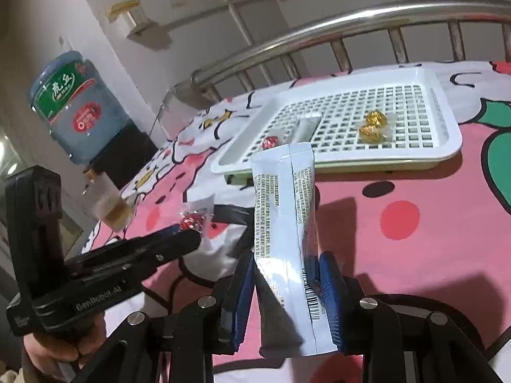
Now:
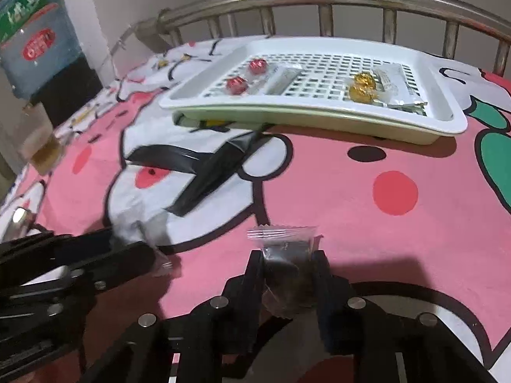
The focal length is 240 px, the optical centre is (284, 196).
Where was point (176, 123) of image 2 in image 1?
[228, 182]
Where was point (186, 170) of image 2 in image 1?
[240, 222]
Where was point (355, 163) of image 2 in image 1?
[368, 199]
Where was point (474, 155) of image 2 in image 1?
[480, 165]
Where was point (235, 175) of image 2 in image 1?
hidden
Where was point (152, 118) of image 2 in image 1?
[207, 179]
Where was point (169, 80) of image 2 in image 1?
[216, 140]
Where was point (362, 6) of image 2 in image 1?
[368, 33]
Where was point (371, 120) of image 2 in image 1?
[377, 162]
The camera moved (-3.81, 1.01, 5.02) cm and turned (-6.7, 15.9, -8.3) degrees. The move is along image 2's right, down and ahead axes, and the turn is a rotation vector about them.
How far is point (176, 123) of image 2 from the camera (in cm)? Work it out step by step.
Match in image 1: (228, 182)
Lens distortion: too large to triangulate
Depth ≈ 25.6 cm
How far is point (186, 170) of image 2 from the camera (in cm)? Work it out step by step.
Match in image 1: (240, 222)
Lens distortion: too large to triangulate
Depth ≈ 19.4 cm
